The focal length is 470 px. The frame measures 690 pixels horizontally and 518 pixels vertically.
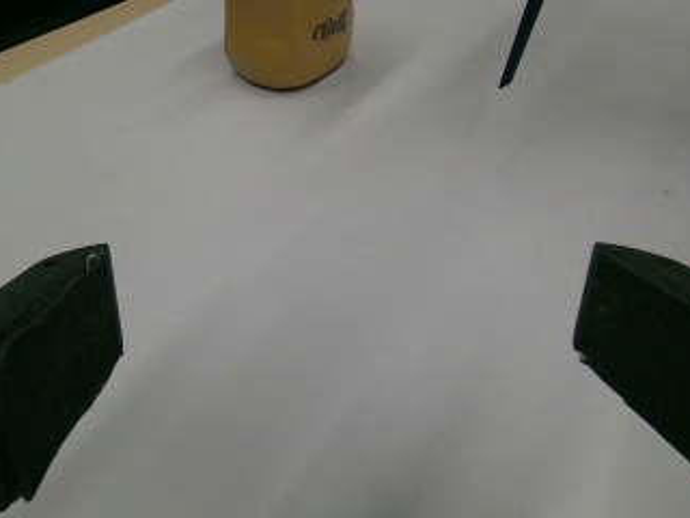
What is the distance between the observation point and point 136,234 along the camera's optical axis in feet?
0.68

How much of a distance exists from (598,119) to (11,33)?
102.0 cm

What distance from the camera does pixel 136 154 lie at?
248 mm

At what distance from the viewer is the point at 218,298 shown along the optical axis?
0.18 metres

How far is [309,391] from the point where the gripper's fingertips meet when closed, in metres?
0.06

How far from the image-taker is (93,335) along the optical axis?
0.08 metres

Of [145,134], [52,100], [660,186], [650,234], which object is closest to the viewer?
[650,234]

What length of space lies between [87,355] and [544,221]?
0.649 ft

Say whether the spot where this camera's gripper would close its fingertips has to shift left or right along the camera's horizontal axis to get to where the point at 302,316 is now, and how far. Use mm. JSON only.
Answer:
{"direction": "left", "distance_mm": 19}

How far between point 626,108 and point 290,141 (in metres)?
0.20

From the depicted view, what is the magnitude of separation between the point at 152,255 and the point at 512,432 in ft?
0.51

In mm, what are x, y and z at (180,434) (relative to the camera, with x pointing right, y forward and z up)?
(-54, 149, -57)

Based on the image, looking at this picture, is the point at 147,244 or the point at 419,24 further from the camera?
the point at 419,24

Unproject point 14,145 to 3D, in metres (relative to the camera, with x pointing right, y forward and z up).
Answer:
(-0.187, 0.251, 0.064)

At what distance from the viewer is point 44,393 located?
0.07 meters

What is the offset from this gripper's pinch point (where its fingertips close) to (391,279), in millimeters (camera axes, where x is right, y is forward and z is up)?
(16, 80, -1)

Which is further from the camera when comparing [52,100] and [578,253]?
[52,100]

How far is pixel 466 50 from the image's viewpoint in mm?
329

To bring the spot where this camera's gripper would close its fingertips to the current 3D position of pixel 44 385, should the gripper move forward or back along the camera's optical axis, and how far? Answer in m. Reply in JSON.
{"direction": "back", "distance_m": 0.049}

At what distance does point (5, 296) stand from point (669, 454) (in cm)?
18.2

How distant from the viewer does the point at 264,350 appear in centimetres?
17.0

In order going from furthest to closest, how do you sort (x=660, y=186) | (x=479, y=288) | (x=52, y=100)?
(x=52, y=100)
(x=660, y=186)
(x=479, y=288)

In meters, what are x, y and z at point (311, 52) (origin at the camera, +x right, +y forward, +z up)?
(-0.020, 0.274, 0.121)

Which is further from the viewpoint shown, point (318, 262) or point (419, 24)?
point (419, 24)

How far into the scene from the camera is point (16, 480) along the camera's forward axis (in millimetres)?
59

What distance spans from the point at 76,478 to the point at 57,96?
9.80 inches

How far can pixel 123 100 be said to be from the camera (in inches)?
11.17
